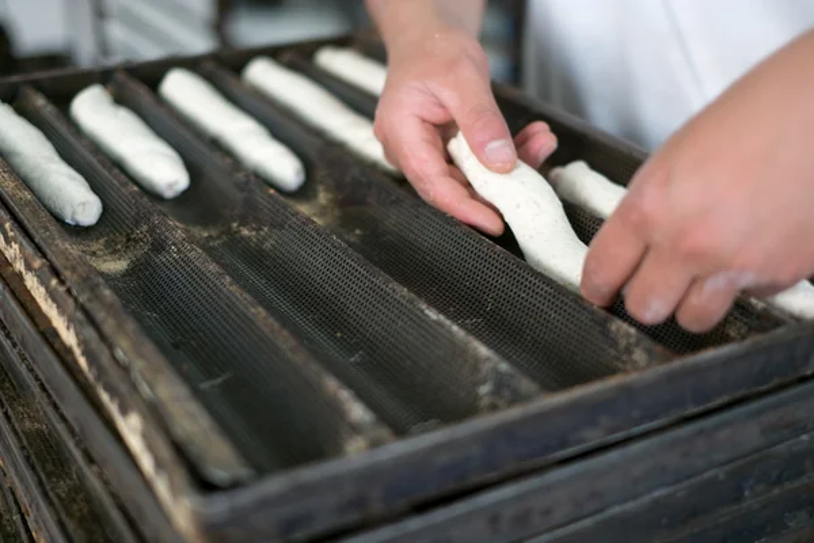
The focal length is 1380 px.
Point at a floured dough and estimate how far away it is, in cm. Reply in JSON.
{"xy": [528, 213], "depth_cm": 93.8}
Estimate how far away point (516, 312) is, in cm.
87.9
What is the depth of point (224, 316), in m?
0.847
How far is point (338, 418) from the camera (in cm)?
73.3
